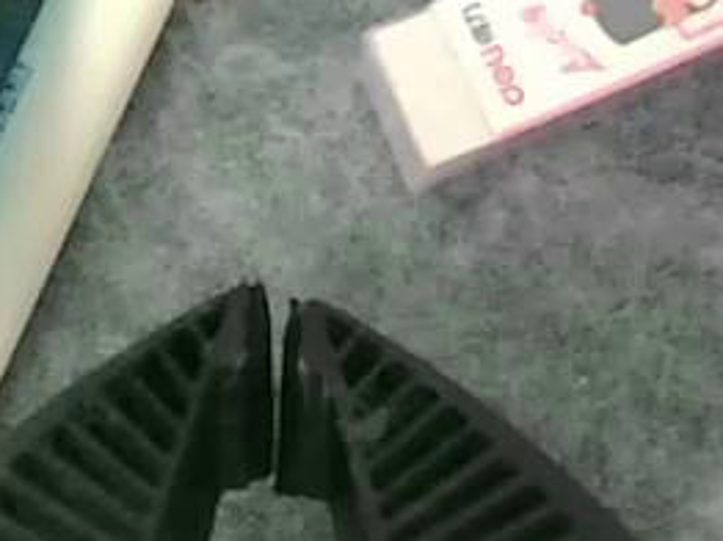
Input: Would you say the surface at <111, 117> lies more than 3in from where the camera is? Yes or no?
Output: Yes
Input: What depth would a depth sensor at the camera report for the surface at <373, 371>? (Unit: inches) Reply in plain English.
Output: In this image, the depth of the surface at <373, 371> is roughly 4in.
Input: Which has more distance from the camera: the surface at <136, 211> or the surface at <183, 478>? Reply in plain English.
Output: In this photo, of the surface at <183, 478> and the surface at <136, 211>, the more distant one is the surface at <136, 211>.
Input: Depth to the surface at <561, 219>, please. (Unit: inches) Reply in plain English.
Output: The distance from the camera to the surface at <561, 219> is 5in.
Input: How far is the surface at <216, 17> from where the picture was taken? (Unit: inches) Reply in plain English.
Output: Along the camera's viewing axis, the surface at <216, 17> is 5in out.
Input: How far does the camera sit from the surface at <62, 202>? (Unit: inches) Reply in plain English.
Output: The estimated depth of the surface at <62, 202> from the camera is 5in.
